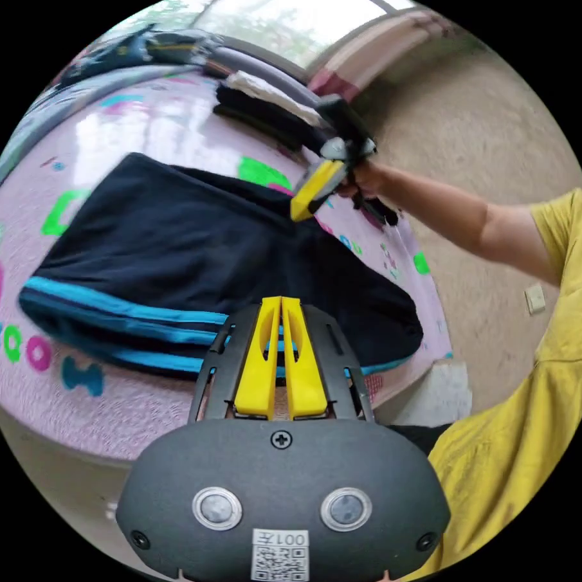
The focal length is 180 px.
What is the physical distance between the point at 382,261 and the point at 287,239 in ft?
1.74

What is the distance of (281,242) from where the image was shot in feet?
1.00

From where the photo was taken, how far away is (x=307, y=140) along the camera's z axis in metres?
0.56

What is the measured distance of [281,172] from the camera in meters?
0.47

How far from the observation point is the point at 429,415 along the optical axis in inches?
27.47

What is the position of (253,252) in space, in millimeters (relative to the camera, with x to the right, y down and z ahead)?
(-54, -56, 259)

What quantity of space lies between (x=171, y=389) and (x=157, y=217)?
211mm

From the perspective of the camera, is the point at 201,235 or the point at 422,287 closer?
the point at 201,235

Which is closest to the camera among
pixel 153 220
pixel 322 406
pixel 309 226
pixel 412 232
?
pixel 322 406

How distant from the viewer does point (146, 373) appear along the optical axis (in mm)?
144

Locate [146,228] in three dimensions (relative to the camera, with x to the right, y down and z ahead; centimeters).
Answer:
(-18.2, -8.1, 17.9)

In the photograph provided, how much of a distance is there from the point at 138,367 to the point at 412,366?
2.454ft

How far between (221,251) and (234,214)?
75 mm

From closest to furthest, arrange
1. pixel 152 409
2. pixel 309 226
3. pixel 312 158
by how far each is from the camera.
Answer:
pixel 152 409, pixel 309 226, pixel 312 158

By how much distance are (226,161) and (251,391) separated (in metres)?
0.47

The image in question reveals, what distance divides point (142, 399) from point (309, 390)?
194mm

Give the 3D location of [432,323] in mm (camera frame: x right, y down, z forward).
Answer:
(790, 172, 821)

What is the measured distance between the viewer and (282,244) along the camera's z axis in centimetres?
30.7

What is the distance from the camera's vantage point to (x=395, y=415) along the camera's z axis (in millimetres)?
868

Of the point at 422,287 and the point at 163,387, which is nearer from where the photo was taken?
the point at 163,387

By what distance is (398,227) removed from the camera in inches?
41.95

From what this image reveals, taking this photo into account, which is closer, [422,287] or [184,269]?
[184,269]

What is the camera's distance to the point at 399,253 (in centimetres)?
92.5
